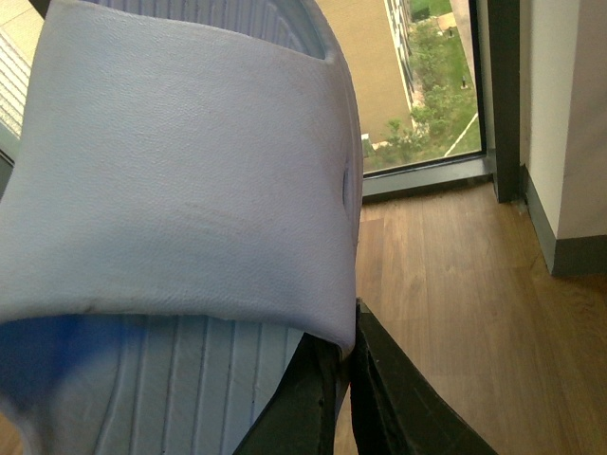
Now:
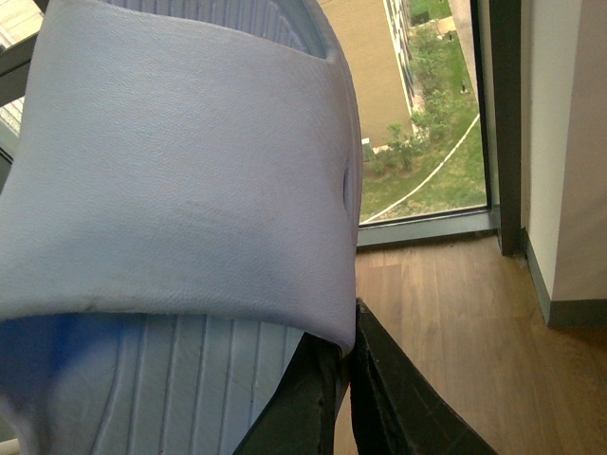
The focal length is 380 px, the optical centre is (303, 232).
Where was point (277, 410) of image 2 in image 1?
on the gripper
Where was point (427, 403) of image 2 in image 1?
on the gripper
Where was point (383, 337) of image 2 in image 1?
on the gripper
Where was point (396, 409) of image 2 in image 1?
on the gripper
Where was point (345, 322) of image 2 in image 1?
on the gripper
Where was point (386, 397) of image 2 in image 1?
on the gripper
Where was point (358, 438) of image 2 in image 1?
on the gripper
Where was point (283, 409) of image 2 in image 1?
on the gripper
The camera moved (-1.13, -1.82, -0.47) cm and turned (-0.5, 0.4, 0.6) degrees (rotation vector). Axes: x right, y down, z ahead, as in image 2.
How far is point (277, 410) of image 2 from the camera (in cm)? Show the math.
Match in image 1: it moves with the camera, so can't triangulate
Estimated depth ≈ 6.3 cm
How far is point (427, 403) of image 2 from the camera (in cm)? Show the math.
Match in image 1: it moves with the camera, so can't triangulate
Estimated depth ≈ 6.5 cm
